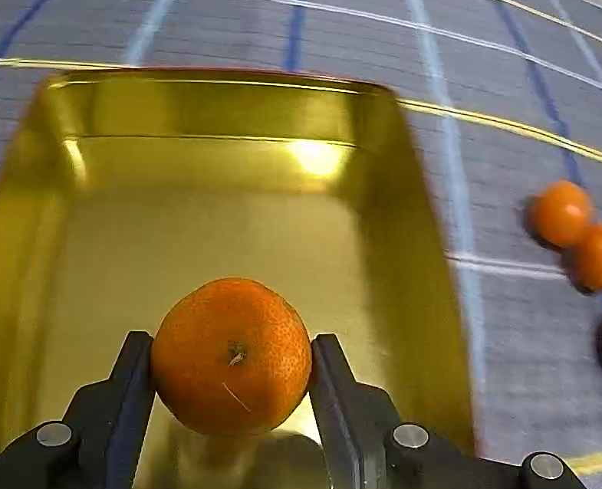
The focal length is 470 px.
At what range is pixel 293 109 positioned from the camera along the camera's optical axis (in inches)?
9.15

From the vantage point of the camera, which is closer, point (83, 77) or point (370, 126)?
point (83, 77)

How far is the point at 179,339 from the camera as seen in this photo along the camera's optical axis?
102 millimetres

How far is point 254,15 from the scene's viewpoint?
0.32 meters

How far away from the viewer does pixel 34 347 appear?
0.17m

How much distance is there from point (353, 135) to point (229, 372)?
0.18 m

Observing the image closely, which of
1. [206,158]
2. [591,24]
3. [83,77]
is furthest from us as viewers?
[591,24]

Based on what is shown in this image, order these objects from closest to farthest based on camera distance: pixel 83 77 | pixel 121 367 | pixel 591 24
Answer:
pixel 121 367 < pixel 83 77 < pixel 591 24

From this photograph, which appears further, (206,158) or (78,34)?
(78,34)

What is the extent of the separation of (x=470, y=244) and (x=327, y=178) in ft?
0.28

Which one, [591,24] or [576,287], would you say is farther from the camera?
[591,24]

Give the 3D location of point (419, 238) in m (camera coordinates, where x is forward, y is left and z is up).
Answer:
(0.199, -0.051, 0.002)

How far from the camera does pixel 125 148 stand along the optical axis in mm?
232

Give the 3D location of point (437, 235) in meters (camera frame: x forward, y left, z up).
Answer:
(0.181, -0.054, 0.003)

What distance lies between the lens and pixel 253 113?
23.2 centimetres

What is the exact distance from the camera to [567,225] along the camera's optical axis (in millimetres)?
234

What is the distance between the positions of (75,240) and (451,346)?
170 mm

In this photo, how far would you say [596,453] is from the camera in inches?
7.56

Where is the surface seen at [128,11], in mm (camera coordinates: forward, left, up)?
(302, 124, 174)

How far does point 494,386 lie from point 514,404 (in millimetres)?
15

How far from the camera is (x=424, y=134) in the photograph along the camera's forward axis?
280 mm

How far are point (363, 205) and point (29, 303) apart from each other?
0.17 metres

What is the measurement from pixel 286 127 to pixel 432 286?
114 mm
